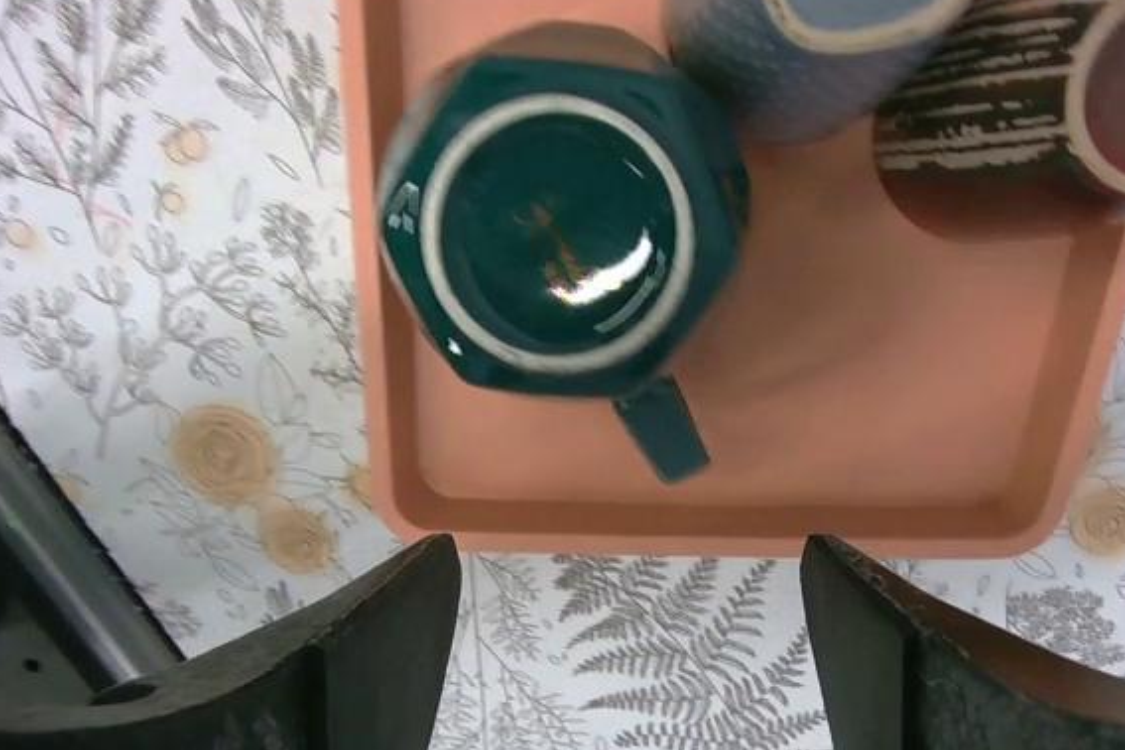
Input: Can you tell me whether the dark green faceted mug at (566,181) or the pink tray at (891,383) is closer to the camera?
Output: the dark green faceted mug
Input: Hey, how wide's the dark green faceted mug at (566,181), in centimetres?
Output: 6.2 cm
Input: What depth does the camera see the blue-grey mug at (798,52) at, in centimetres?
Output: 14.6 cm
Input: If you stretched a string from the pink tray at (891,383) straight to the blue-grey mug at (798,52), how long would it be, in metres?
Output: 0.137 m
